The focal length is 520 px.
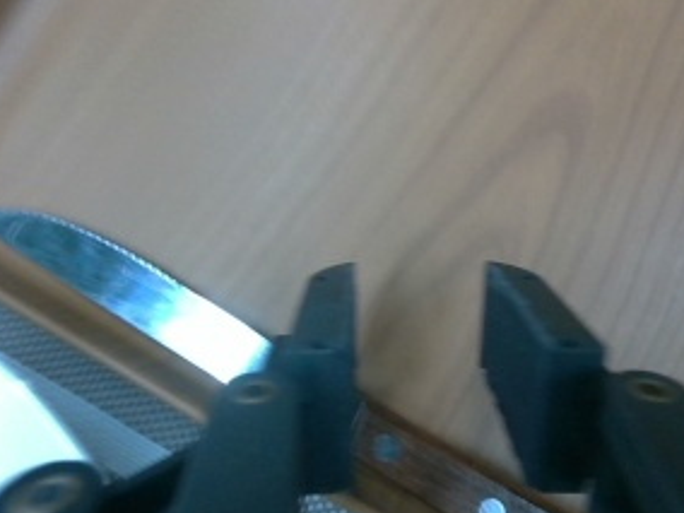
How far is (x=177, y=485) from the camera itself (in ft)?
0.214

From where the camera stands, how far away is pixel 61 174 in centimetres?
14.3

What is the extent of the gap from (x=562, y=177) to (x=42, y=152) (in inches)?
5.40

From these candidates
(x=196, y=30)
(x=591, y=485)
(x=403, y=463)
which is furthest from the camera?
(x=196, y=30)

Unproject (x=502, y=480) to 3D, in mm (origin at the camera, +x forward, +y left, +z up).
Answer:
(125, -40, -56)

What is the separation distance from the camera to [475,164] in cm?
13.6

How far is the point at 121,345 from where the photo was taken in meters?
0.132

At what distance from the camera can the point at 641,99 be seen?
0.135 meters

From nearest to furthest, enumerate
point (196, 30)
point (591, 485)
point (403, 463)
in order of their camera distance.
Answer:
point (591, 485)
point (403, 463)
point (196, 30)

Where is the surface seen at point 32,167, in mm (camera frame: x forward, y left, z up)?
(143, 81, 23)

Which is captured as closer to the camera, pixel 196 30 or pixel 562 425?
pixel 562 425

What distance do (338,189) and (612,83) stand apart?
0.079 m

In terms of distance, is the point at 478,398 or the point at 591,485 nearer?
the point at 591,485

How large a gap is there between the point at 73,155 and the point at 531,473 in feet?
0.437

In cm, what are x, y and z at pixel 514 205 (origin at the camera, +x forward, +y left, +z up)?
(13.4, -4.5, 1.3)

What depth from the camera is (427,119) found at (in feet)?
0.454

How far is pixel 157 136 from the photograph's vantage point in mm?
142

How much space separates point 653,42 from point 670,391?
0.368ft

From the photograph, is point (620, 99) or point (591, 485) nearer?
point (591, 485)

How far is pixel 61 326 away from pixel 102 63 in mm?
71

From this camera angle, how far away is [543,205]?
0.133 metres

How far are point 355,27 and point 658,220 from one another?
9.6 centimetres

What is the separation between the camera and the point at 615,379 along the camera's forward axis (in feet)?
0.225
